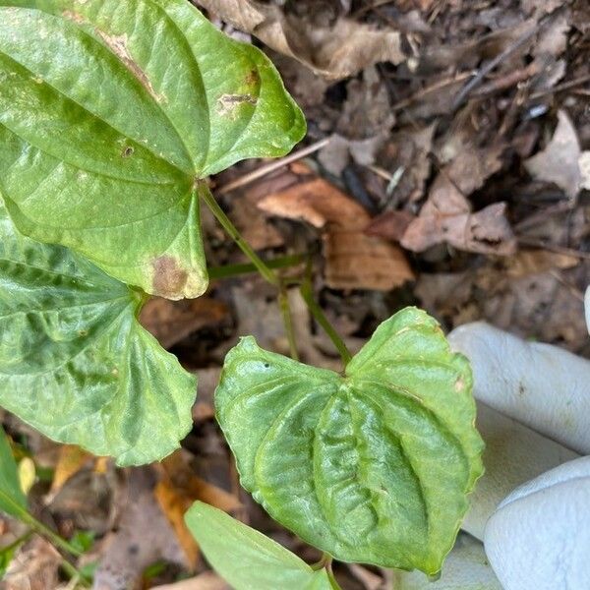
What's the actual width across the small stick located at column 271, row 167, in cm? Leave out the unit.
0.3
How far does the camera sit from the curled dry leaf located at column 341, row 237, in cm? Leave out the unit.
40.4
Nearer to camera: the small stick located at column 271, row 167, or the large green leaf located at column 359, row 443?
large green leaf
I'd like to know the width of the curled dry leaf located at column 341, row 237. (in cm) Leave out the unit.
2.8
Set the gripper width for the large green leaf located at column 359, row 443: how wide is it, in cm? Leave out the unit.
6.8
Length of the straight line joining the curled dry leaf located at column 341, row 237 and the large green leaf located at column 359, row 443, in cm? Leave out the unit.
13.3
